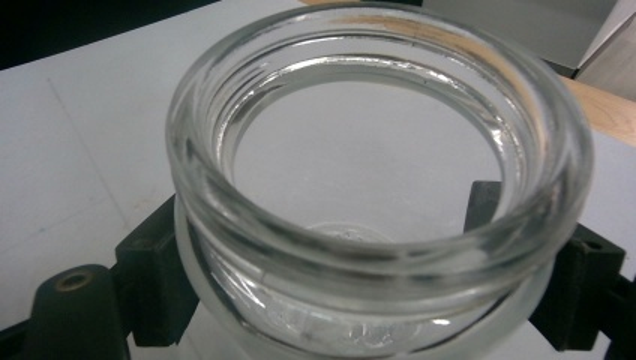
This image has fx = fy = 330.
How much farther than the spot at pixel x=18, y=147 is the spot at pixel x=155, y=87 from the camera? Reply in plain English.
The camera's distance to the spot at pixel x=155, y=87 is greater than its distance to the spot at pixel x=18, y=147 by 1.8 inches.
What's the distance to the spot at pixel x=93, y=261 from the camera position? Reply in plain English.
From where the picture was taken, the spot at pixel x=93, y=261 is about 7.3 inches away.
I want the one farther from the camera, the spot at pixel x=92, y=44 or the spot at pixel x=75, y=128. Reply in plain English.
In terms of distance to the camera, between the spot at pixel x=92, y=44 and the spot at pixel x=75, y=128 the larger belongs to the spot at pixel x=92, y=44.
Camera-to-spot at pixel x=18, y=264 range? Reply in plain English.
The spot at pixel x=18, y=264 sits 7.3 inches from the camera.
